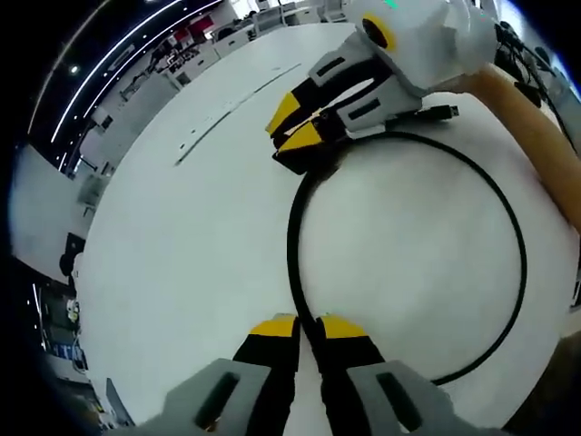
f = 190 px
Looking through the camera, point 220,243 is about 0.168 metres away.
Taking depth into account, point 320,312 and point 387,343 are 0.052 metres apart.
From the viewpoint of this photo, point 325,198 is 0.154 metres away.
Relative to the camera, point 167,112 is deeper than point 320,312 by 0.325 metres.
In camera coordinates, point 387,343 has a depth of 0.102 metres.
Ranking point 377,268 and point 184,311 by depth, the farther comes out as point 184,311.
